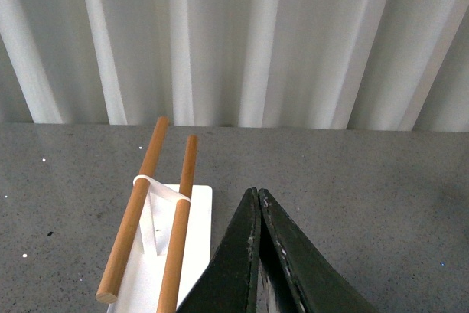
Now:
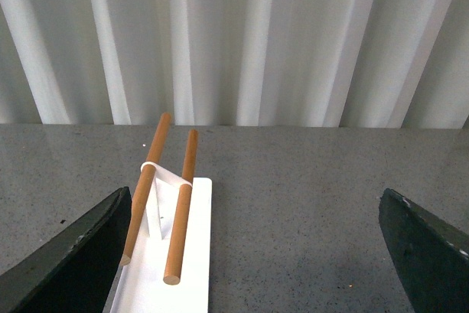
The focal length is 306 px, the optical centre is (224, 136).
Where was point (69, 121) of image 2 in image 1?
[61, 120]
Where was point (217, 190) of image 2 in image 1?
[218, 199]
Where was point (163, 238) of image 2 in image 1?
[158, 254]
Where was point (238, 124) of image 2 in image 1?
[240, 125]
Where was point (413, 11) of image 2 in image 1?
[431, 7]
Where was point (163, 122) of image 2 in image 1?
[159, 127]
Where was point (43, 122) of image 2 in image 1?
[35, 121]
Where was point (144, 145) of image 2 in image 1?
[140, 147]
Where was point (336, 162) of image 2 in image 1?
[344, 169]
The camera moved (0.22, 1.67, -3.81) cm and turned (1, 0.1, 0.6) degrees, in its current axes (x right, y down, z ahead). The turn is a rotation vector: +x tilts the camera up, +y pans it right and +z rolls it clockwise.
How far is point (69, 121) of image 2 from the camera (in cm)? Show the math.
Match in image 1: (61, 120)
Lens distortion: small
Corrected for the turn = (61, 120) rotated by (-1, -0.1, -0.6) degrees = (60, 127)
Disparity in x = 60 - 69 = -9 px, too small to triangulate
Estimated depth: about 67.2 cm
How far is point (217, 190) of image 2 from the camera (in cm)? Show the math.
Match in image 1: (218, 199)
Lens distortion: small
Corrected for the turn = (218, 199) rotated by (-1, -0.1, -0.6) degrees = (218, 205)
Disparity in y = 205 - 190 = 15 px
Pixels from centre = 205 - 136 = 69 px
Depth = (focal length * move down - pixels from centre * move ahead) / disparity = (306 * 1.67 - 69 * (-3.81)) / 15 = (511.02 - (-262.89)) / 15 = 773.91 / 15 = 51.6 cm
